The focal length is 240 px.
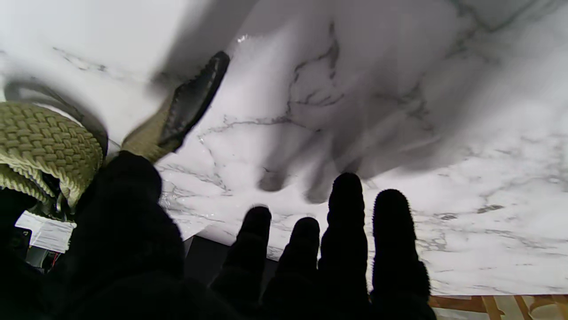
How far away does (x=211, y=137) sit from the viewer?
0.138 metres

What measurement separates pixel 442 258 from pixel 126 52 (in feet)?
0.999

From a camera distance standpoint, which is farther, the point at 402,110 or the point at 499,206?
the point at 499,206

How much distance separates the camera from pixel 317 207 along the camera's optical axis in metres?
0.193

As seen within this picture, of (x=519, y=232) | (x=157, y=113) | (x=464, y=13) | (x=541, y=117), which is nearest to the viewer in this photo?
(x=464, y=13)

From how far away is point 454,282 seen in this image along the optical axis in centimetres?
31.2

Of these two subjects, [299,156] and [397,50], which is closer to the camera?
[397,50]

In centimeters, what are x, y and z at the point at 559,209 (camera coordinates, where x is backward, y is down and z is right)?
(-14.3, 2.3, 17.0)

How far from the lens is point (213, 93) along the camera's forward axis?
0.361ft

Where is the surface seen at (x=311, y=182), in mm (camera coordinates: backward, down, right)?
(-162, 8, 22)

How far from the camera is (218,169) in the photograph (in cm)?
16.7

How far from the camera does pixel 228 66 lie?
9.8 cm

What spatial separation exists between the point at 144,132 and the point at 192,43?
2.77 inches

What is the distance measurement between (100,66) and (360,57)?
0.111 metres

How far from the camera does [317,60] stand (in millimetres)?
90

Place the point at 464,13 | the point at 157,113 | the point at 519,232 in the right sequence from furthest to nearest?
1. the point at 519,232
2. the point at 157,113
3. the point at 464,13

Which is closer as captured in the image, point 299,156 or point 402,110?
point 402,110

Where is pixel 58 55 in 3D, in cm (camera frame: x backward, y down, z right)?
(-10.6, -5.1, -9.8)

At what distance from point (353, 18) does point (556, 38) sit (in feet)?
0.199

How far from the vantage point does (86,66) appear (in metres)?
0.109

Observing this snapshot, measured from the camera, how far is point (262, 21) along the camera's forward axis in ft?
0.265

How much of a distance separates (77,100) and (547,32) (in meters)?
0.197

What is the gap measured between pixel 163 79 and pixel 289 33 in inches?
2.39
